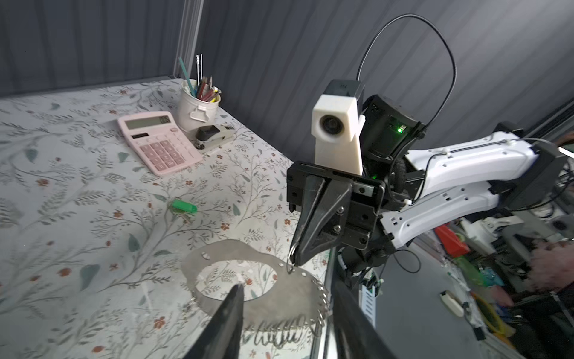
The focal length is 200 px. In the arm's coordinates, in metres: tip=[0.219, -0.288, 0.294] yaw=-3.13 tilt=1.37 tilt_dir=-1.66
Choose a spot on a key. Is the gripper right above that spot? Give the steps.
Key: pixel (184, 205)
Spot straight below the gripper: below the picture
Gap right in the picture ≈ -0.096 m
Gap up in the picture ≈ 0.242 m
Picture right, in the arm's axes = (cos(yaw), sin(yaw)) = (cos(-3.13), sin(-3.13)) = (-1.000, -0.012)
Picture up, in the arm's axes = (-sin(yaw), cos(yaw)) = (0.012, -1.000)
Move = gap right × picture right + gap up × picture up = -0.096 × (-1.000, -0.012) + 0.242 × (0.012, -1.000) = (0.099, -0.241) m
New position = tip + move = (0.219, -0.288) + (0.099, -0.241) = (0.318, -0.529) m
Length of the move = √(0.099² + (-0.241)²) = 0.261 m
Lined up (within 0.02 m)? 0.261 ≥ 0.02, so no
